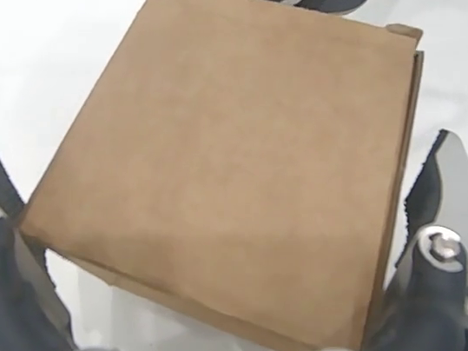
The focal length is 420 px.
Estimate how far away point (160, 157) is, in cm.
9.8
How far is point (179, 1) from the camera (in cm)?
12.7
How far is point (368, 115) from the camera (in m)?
0.101
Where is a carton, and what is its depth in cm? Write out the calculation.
Pixel: (245, 170)
Edge pixels: (68, 132), (396, 202)
Apparent size = √((396 − 68)² + (202 − 132)²) = 335 px
Actual size ≈ 8.0 cm
Distance = focal length × actual size / apparent size = 420 × 8.0 / 335 = 10.0 cm
